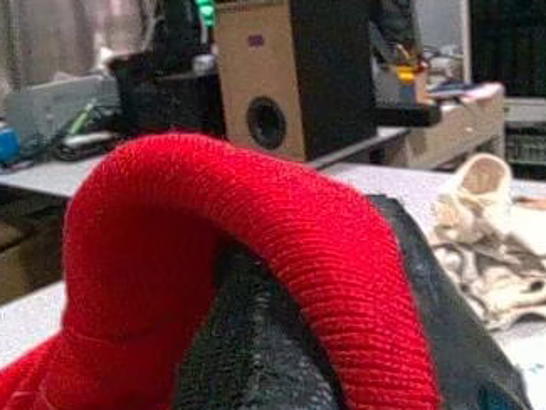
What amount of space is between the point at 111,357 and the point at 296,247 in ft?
0.15

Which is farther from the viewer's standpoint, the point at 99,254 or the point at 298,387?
the point at 99,254

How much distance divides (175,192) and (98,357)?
36 millimetres

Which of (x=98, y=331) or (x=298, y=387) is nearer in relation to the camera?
(x=298, y=387)

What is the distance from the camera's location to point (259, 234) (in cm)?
6.7

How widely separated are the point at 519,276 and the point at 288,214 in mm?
698

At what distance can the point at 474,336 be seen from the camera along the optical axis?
65 mm

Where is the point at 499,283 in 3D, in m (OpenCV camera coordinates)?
(0.231, 0.079, 0.703)

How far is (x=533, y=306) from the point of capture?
26.72 inches

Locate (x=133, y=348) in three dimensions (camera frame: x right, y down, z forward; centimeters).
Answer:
(-1.9, 2.0, 9.7)

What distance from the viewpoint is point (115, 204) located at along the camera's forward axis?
0.265ft

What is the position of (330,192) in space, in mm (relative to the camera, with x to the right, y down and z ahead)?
(6, -1, 72)

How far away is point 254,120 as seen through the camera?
1359mm

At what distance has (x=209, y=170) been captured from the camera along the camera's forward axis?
0.07 metres

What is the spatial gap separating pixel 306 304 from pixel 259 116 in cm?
129.9

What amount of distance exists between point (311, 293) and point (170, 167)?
0.073ft

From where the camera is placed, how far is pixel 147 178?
0.08 m

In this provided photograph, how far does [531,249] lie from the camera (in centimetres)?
70.8

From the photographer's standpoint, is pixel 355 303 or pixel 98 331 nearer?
pixel 355 303

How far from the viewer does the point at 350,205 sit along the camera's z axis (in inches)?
2.79
